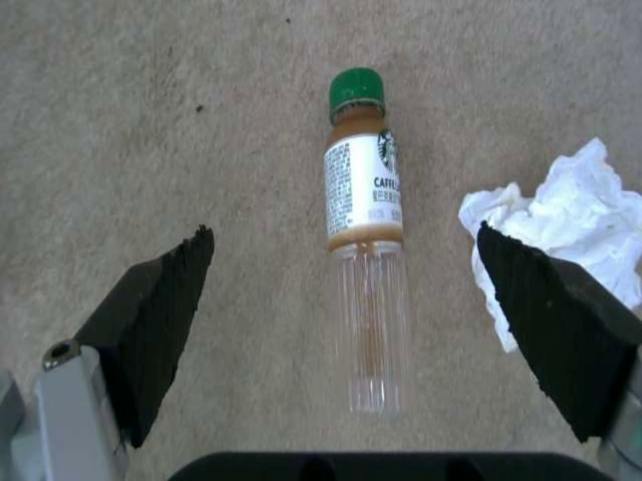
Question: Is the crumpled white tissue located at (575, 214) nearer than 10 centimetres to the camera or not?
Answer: no

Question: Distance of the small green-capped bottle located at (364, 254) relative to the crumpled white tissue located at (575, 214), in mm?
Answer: Somewhere around 134 millimetres.

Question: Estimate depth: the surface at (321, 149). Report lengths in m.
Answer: Roughly 0.252 metres.

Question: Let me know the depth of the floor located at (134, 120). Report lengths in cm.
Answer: About 27.5 centimetres.

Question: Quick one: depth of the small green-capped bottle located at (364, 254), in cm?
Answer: About 20.7 centimetres from the camera.

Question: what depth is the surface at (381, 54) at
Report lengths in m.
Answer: 0.254 metres from the camera.

